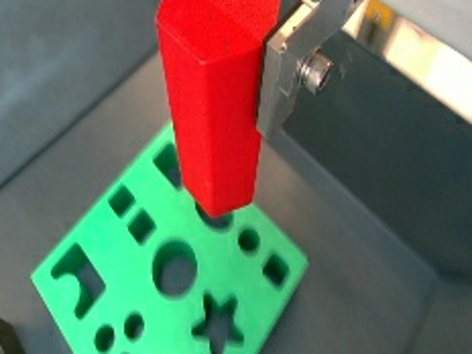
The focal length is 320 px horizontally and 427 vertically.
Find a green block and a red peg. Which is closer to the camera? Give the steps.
Green block: at (139, 289), depth ≈ 35.6 cm
Red peg: at (216, 15), depth ≈ 12.5 cm
Depths: 12.5 < 35.6
Closer to the camera: red peg
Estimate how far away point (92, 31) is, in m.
0.531
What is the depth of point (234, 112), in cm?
13.5
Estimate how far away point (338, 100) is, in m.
0.407
